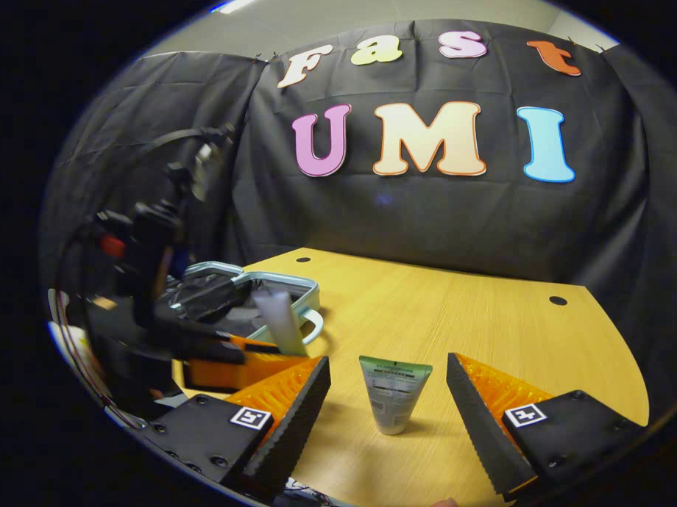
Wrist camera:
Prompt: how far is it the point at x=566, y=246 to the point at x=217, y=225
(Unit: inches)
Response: 58.4

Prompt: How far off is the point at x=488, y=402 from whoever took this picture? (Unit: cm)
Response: 7.1

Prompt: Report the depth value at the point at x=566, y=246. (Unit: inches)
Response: 17.5

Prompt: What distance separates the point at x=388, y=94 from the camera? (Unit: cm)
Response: 64.9

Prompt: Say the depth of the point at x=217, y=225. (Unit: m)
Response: 1.120

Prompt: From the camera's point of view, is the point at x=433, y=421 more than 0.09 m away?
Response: Yep

